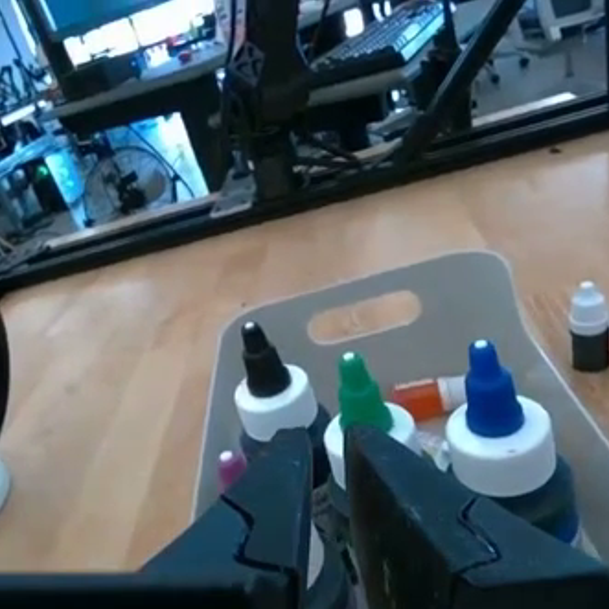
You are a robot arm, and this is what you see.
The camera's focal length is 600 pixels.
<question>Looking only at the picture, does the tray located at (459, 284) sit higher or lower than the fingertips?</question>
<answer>higher</answer>
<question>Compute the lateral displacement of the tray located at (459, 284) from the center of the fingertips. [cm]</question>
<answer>8.0 to the right</answer>
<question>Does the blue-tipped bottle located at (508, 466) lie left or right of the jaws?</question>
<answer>right</answer>
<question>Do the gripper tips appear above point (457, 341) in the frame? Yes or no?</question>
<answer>no</answer>
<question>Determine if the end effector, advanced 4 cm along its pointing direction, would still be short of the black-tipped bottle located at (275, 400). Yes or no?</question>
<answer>yes</answer>
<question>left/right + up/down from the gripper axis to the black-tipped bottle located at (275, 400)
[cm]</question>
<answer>0.7 to the left; 3.3 down</answer>
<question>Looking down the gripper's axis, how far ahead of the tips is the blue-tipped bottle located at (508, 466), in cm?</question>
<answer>3.5</answer>
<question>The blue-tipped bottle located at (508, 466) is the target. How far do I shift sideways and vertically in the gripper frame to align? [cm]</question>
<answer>5.2 to the right; 2.7 down</answer>
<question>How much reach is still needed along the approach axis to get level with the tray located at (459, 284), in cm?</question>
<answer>17.6</answer>
